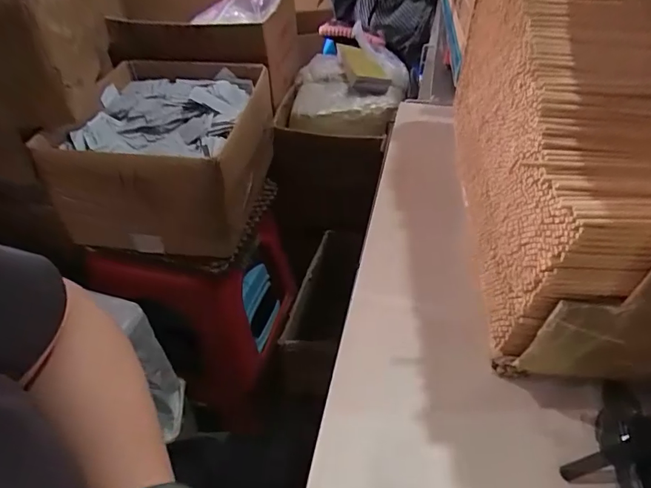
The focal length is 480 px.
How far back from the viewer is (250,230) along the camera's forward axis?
2.802ft

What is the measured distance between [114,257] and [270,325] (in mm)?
433

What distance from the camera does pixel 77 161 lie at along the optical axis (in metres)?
0.706

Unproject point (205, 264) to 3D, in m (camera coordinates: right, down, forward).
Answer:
(-0.198, 0.035, 0.795)

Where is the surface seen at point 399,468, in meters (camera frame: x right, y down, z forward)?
(0.064, 0.196, 0.417)

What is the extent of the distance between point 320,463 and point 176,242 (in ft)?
1.479

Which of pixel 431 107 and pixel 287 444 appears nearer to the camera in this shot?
pixel 431 107

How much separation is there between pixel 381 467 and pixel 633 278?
255 mm

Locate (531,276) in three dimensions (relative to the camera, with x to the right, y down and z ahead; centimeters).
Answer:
(16.6, 2.7, 38.7)

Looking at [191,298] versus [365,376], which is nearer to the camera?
[365,376]

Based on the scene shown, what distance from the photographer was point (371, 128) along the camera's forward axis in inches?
37.05

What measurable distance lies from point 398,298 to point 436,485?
0.210 m

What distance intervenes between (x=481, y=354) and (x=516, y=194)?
0.158 m

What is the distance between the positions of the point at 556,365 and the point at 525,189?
0.156 metres

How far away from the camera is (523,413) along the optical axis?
44.7cm

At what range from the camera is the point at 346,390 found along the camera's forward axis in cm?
46.9

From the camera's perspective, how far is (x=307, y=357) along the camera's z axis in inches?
34.13

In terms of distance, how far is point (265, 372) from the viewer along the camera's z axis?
0.917m

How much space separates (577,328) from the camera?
0.377 metres

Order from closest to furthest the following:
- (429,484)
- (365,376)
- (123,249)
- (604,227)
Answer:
(604,227) < (429,484) < (365,376) < (123,249)

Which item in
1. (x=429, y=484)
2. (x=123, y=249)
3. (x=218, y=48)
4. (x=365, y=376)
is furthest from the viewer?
(x=218, y=48)

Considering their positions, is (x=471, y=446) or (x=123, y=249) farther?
(x=123, y=249)

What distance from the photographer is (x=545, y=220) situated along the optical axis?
0.374 m
